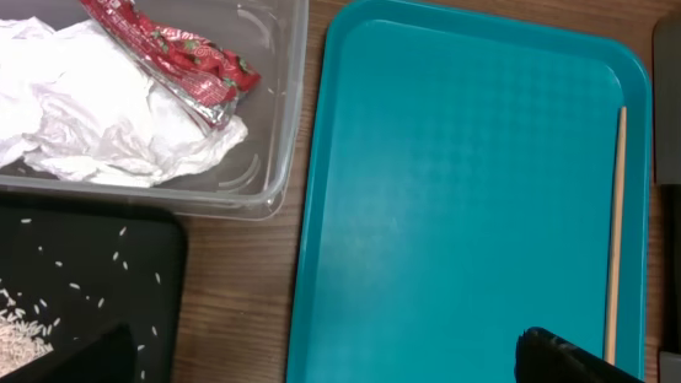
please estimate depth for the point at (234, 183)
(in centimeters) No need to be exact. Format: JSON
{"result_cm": 31}
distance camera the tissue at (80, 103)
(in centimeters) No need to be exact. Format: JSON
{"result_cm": 28}
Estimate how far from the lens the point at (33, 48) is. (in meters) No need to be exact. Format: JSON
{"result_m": 0.28}
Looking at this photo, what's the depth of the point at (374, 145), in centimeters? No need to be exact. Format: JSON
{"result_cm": 34}
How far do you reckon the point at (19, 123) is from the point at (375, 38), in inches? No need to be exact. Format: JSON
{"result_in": 11}
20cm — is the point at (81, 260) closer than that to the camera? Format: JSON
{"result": false}
